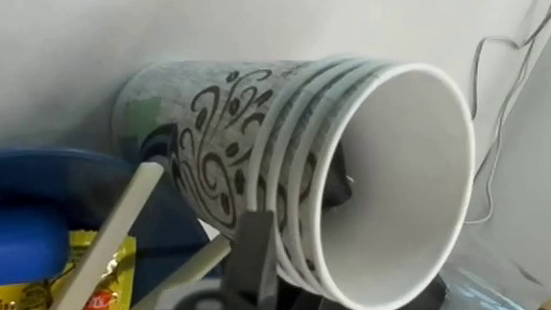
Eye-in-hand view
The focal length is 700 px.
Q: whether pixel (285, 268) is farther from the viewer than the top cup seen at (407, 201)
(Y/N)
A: N
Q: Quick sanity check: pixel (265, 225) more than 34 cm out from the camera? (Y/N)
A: N
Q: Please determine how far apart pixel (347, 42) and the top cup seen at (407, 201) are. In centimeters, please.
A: 16.2 cm
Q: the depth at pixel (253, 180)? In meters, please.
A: 0.231 m
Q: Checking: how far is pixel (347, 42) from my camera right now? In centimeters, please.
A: 41.2 cm
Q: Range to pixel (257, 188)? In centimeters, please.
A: 22.9 cm
